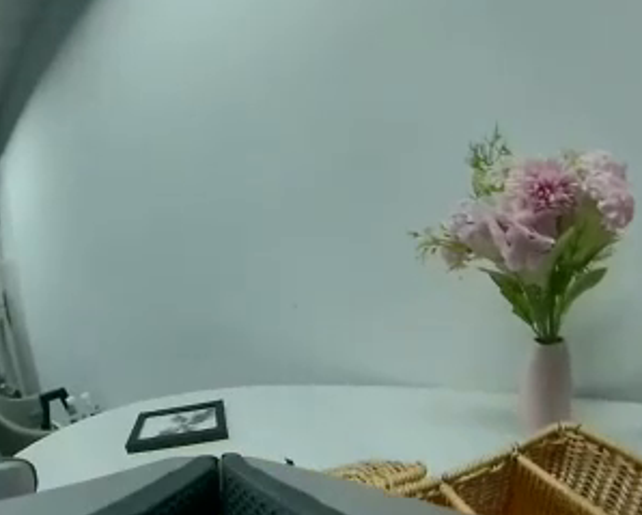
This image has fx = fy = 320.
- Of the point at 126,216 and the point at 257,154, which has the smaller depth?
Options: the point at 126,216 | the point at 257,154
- the point at 257,154
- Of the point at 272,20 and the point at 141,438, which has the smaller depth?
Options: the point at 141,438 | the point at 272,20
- the point at 141,438
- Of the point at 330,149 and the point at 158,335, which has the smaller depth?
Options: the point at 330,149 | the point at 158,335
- the point at 330,149
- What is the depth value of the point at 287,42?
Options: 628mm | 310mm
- 628mm
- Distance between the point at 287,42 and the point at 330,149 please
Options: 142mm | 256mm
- 256mm
